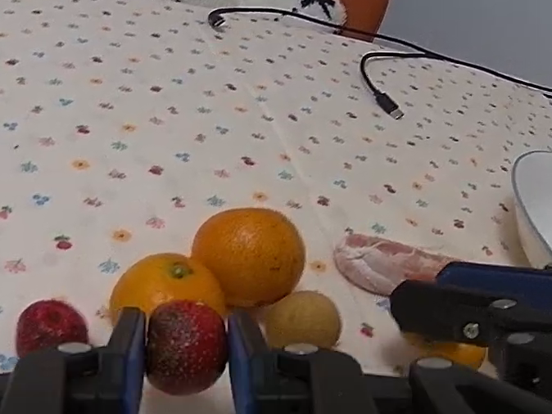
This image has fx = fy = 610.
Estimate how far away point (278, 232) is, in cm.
22.3
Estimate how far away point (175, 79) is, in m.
0.390
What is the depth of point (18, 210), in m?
0.250
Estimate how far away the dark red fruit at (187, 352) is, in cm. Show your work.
Physical size: about 2.4 cm
Endpoints: (187, 300), (187, 395)
Apparent size = 395 - 300 = 95 px
Depth = focal length * physical size / apparent size = 610 * 2.4 / 95 = 15.4 cm
